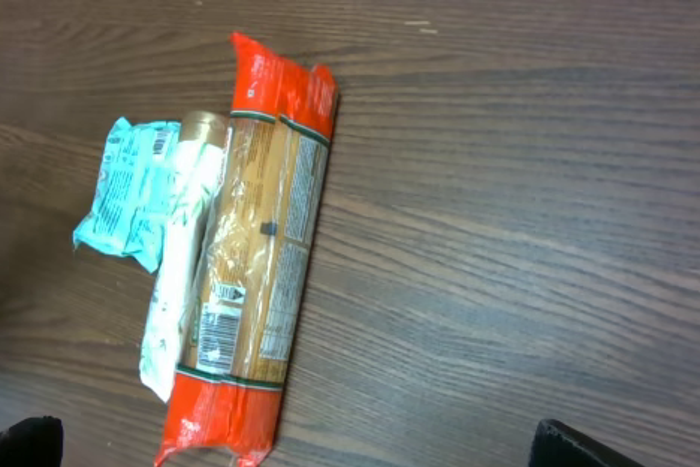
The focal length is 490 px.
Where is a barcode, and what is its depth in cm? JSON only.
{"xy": [222, 316], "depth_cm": 32.1}
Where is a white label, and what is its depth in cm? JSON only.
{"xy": [290, 274], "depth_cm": 34.4}
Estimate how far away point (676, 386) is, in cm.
27.3
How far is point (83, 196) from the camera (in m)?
0.46
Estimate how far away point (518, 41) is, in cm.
34.0
